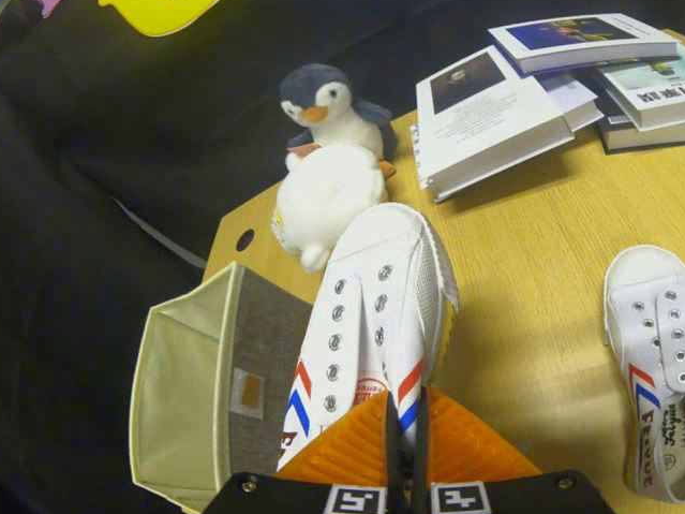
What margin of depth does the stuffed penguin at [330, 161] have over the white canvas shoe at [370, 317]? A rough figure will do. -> approximately 0.27 meters
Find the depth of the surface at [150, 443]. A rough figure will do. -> approximately 0.29 meters
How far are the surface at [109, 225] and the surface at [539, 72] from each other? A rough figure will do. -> approximately 1.06 meters
